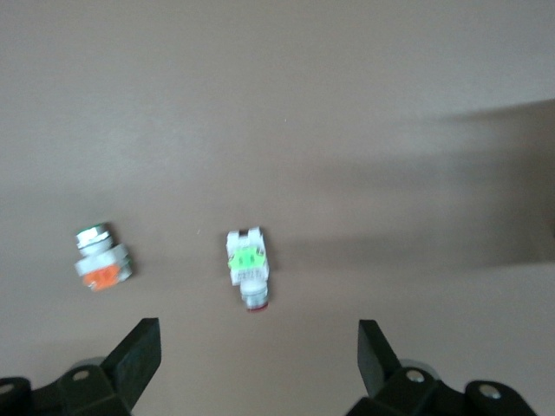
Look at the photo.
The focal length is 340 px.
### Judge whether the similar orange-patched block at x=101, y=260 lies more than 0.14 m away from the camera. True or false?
true

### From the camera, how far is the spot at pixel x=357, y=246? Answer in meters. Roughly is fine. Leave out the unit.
0.37

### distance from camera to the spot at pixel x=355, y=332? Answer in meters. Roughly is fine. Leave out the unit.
0.38

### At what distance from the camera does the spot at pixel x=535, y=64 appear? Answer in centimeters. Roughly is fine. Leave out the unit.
34

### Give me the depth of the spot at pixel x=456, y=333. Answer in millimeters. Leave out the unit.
385

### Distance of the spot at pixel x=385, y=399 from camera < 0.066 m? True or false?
false

